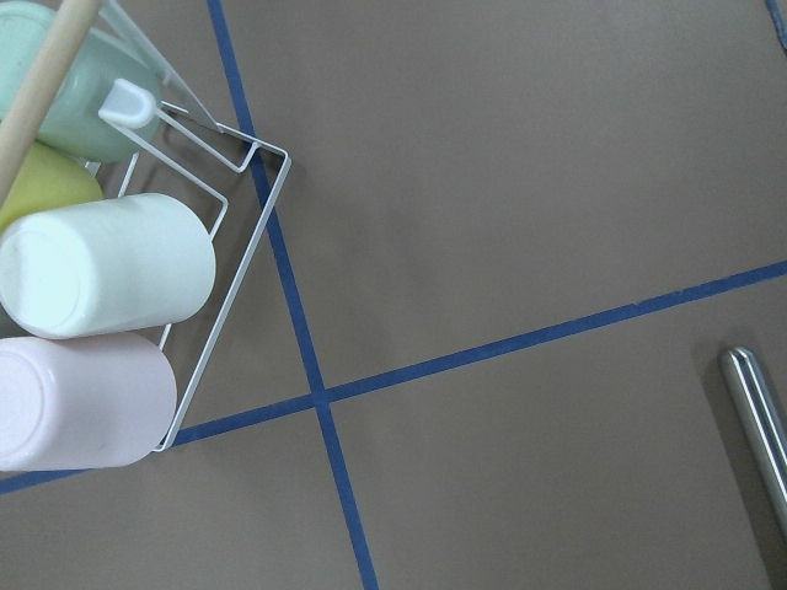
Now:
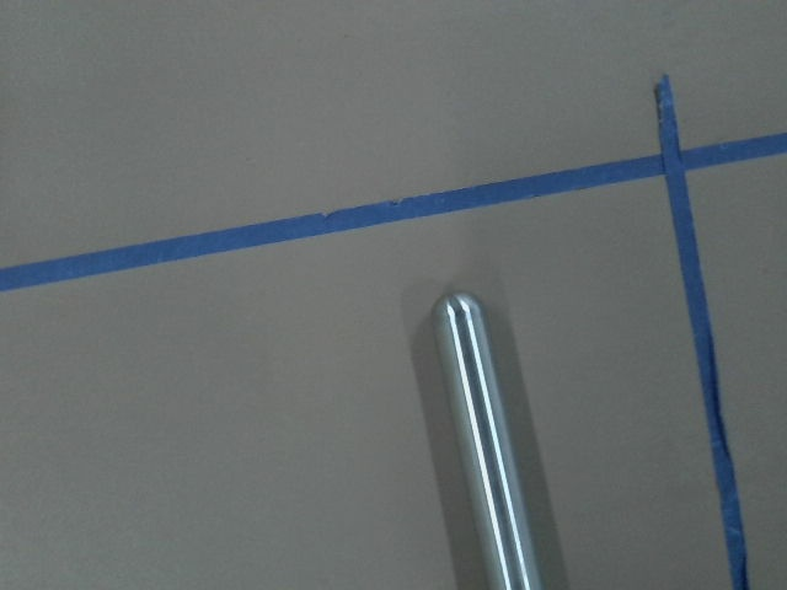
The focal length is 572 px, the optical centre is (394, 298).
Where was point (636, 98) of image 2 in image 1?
out of view
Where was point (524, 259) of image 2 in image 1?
[767, 320]
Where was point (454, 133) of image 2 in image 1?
[711, 244]
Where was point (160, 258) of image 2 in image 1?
[538, 341]
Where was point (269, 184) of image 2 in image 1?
[600, 288]
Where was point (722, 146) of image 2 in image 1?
out of view
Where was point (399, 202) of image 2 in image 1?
[682, 291]
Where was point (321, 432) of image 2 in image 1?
[652, 445]
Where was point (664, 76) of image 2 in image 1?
out of view
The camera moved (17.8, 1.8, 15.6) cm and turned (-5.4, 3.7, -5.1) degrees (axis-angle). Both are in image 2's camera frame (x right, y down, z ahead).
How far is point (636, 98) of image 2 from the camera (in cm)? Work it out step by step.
Match in image 1: out of view, so can't triangulate
Depth ≈ 27.0 cm
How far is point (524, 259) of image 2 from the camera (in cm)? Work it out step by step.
Match in image 1: (767, 320)
Lens distortion: small
Without the rotation = (767, 320) rotated by (5.4, -3.7, 5.1) degrees = (715, 296)
Shift in x = 715 - 524 = 191 px
Pixels from centre = 715 - 394 = 321 px
Depth = (focal length · move right - pixels from centre · move ahead) / shift = (572 · 17.8 - 321 · 15.6) / 191 = (10181.6 - 5007.6) / 191 = 5174 / 191 = 27.1 cm
